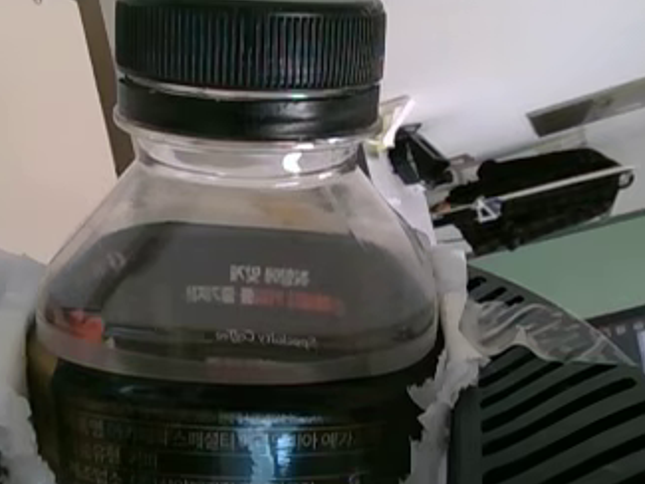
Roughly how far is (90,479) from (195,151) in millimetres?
44

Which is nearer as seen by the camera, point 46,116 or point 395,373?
point 395,373

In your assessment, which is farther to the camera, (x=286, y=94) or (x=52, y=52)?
(x=52, y=52)

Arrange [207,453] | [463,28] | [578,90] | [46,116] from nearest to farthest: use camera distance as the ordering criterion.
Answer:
[207,453]
[46,116]
[463,28]
[578,90]

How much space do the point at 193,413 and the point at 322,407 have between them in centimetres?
1.6

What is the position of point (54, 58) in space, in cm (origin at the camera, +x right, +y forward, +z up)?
(-31.8, 91.5, 21.7)

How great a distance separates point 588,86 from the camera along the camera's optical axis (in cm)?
235.9

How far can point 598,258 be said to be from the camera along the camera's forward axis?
15.142 ft

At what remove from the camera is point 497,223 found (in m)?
4.174

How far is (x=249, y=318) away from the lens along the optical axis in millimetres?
96

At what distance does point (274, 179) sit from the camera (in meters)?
0.104

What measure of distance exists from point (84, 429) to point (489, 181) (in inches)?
161.75

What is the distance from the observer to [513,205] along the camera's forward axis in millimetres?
4098

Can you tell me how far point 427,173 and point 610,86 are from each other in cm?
84.2

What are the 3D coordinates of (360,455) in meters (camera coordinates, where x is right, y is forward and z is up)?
(0.005, 0.097, -0.027)

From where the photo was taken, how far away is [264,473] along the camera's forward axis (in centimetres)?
9.4

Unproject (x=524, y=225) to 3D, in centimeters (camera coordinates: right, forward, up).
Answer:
(108.2, 420.8, 8.7)

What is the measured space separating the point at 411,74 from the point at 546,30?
30.3cm

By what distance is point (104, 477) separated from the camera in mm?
95

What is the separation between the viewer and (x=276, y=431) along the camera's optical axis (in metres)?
0.093

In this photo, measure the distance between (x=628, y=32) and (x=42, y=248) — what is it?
5.066 feet

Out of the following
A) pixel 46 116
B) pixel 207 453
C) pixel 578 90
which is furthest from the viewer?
pixel 578 90
